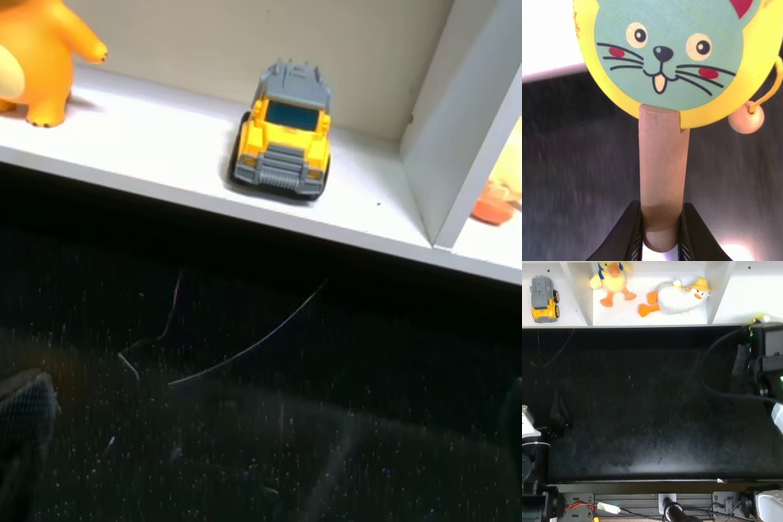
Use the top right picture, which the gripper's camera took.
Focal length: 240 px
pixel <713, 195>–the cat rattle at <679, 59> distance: 19.5 cm
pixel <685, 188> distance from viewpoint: 22.9 cm
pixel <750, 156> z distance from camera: 23.2 cm
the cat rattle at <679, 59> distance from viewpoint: 5.7 cm
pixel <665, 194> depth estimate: 7.5 cm
